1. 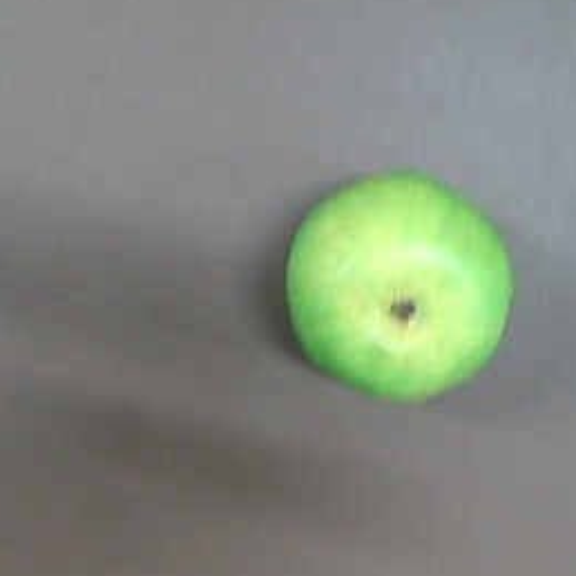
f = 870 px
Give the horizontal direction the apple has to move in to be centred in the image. left
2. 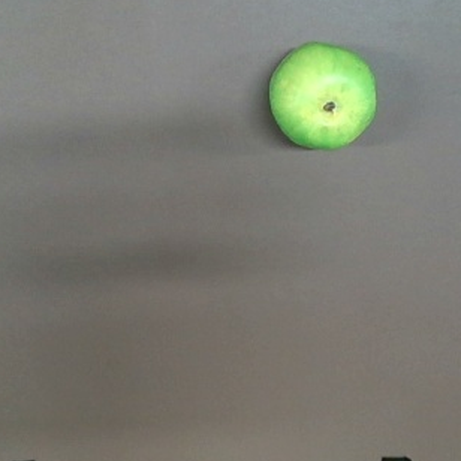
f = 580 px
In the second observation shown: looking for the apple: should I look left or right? right
